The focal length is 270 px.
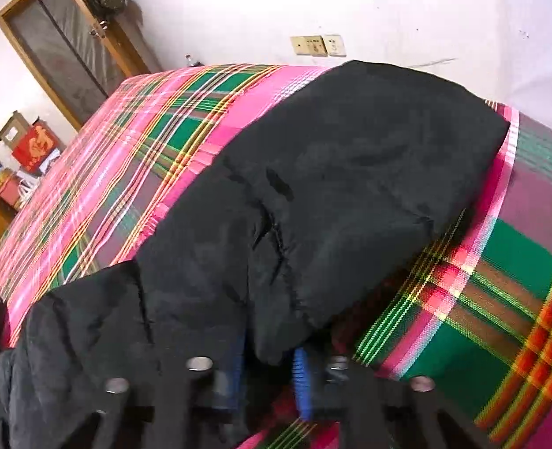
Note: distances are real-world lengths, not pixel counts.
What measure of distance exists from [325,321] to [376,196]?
5.2 cm

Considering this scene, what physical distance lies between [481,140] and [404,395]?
4.14 inches

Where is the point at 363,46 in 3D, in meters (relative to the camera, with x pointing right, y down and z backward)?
(0.301, -0.614, -0.750)

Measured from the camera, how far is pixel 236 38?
3.764ft

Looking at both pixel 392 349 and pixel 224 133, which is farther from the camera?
pixel 224 133

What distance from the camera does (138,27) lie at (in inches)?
68.17

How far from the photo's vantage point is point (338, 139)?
11.8 cm

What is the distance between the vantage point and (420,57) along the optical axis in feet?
2.05

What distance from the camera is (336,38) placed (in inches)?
31.29

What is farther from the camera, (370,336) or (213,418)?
(370,336)

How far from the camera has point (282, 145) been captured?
131mm

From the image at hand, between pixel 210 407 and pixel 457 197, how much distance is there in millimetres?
111

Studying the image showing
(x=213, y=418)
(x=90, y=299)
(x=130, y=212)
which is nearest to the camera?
(x=213, y=418)

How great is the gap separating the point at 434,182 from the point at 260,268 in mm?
79

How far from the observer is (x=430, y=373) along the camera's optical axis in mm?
80

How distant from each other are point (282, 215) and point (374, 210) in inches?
1.51

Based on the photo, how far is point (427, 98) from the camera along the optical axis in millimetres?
106

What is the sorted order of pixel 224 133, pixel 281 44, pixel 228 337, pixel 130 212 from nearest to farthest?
pixel 228 337 < pixel 224 133 < pixel 130 212 < pixel 281 44

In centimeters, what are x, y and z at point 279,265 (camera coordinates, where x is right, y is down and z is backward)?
(0.1, 1.6, -10.6)

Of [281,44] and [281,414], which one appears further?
[281,44]

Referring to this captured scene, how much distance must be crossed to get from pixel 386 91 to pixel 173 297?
0.490 feet

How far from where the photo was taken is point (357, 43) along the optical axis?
0.75 metres

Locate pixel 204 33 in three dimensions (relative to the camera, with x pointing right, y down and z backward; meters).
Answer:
(-0.402, -1.136, -1.267)
